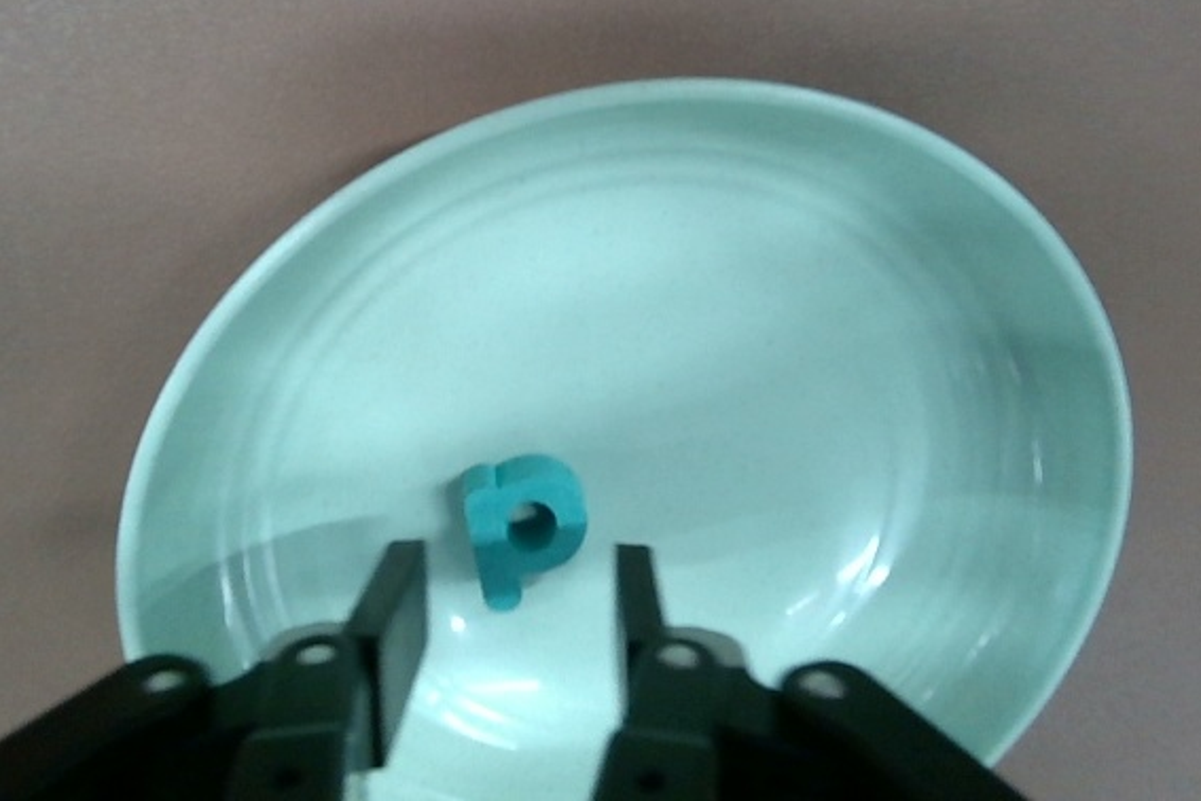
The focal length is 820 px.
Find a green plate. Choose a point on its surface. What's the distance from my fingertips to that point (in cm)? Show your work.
Where the fingertips would meet: at (523, 594), depth ≈ 16.4 cm
Green plate: at (742, 272), depth ≈ 16.2 cm
Ahead = object depth - fingertip depth = 16.2 - 16.4 = -0.2 cm
Right of the fingertips ≈ 4.3 cm
Down from the fingertips ≈ -6.4 cm
Total distance = √(ahead² + right² + down²) = √((-0.2)² + 4.3² + (-6.4)²) = 7.7 cm
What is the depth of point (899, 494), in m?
0.184
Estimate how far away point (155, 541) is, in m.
0.143
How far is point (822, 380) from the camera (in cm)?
17.3
